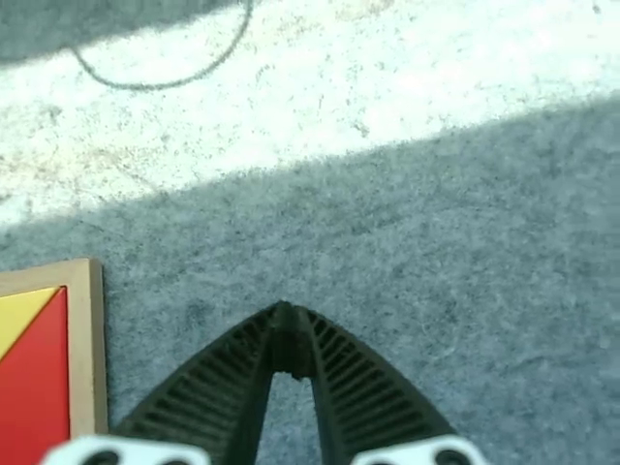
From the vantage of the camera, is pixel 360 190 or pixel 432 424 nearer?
pixel 432 424

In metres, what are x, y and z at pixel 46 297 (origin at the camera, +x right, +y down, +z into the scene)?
(-0.106, 0.025, 0.170)

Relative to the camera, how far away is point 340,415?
87mm

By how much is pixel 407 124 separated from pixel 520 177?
51 mm

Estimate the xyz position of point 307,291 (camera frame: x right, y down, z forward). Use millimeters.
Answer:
(-5, 23, 171)

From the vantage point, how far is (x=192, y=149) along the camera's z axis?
191mm

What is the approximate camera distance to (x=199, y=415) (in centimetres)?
8.5

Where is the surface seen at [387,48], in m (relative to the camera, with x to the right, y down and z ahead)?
(0.030, -0.082, 0.196)

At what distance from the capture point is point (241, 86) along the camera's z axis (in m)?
0.196

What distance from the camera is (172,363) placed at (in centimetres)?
16.9

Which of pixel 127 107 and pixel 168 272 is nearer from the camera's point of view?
pixel 168 272

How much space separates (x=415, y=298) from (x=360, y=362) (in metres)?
0.071

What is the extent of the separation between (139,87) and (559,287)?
7.71 inches

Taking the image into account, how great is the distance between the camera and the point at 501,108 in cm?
18.4

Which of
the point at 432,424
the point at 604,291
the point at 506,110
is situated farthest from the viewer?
the point at 506,110

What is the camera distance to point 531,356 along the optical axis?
158mm

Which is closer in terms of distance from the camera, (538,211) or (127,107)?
(538,211)

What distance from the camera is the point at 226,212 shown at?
182mm

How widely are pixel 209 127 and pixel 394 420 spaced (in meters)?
0.150

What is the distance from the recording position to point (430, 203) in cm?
17.6

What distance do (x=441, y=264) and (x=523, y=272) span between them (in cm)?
3.0

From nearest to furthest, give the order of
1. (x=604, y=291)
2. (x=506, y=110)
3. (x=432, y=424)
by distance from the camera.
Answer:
1. (x=432, y=424)
2. (x=604, y=291)
3. (x=506, y=110)

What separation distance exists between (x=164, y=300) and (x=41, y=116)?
0.353ft
